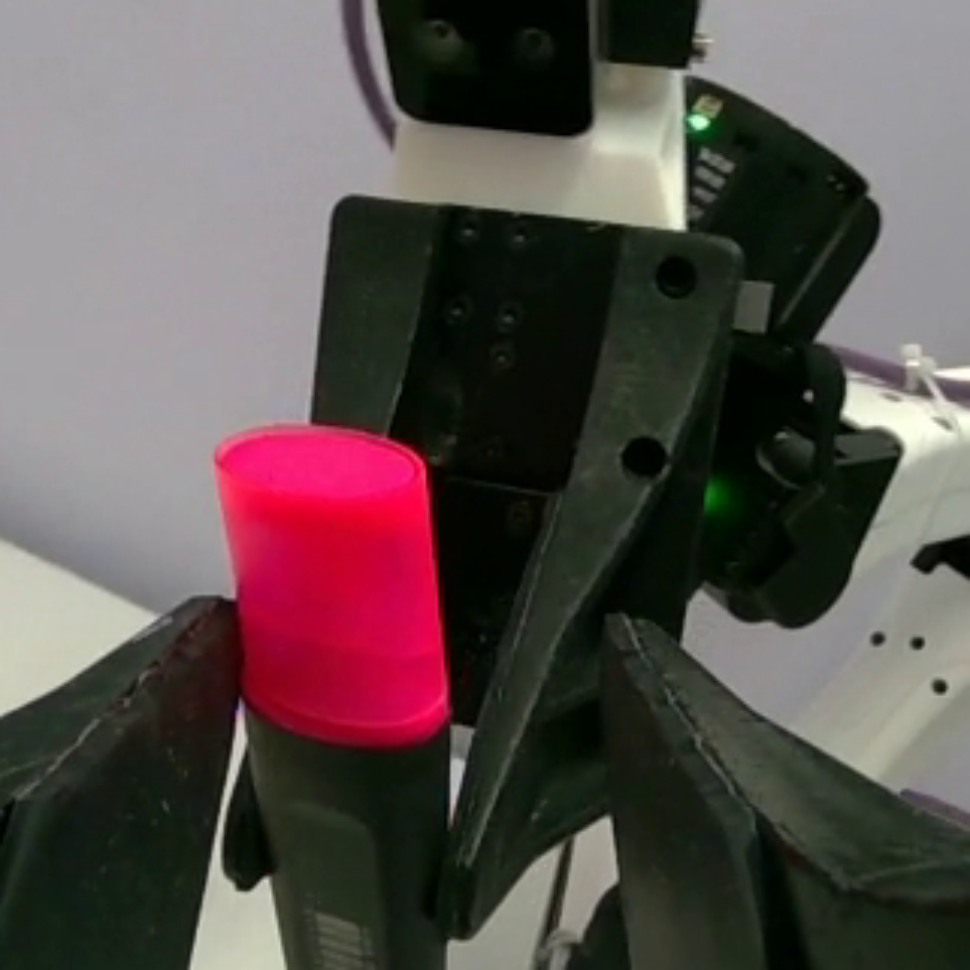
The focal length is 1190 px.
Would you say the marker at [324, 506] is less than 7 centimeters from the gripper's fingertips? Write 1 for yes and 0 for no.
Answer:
1
